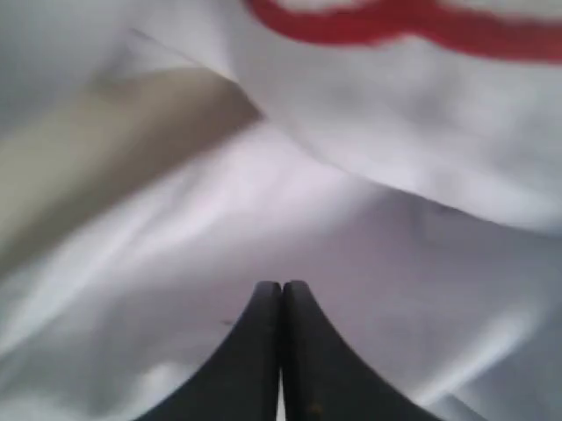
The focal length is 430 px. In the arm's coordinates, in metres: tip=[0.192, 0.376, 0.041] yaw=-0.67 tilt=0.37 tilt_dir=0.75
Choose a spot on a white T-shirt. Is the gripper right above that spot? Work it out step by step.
White T-shirt: pixel (369, 220)
Where the gripper would land: (268, 278)
Error right in the picture ≈ 0.040 m
Error up in the picture ≈ 0.022 m
Picture right, in the arm's axes = (cos(yaw), sin(yaw)) = (cos(-0.67), sin(-0.67)) = (0.784, -0.621)
Picture up, in the arm's axes = (-sin(yaw), cos(yaw)) = (0.621, 0.784)
Move = error right × picture right + error up × picture up = 0.040 × (0.784, -0.621) + 0.022 × (0.621, 0.784) = (0.045, -0.008) m
Goal = tip + move = (0.192, 0.376) + (0.045, -0.008) = (0.237, 0.368) m
Distance to move = √(0.045² + (-0.008)²) = 0.046 m
Lined up (within 0.02 m)? 0.046 ≥ 0.02, so no
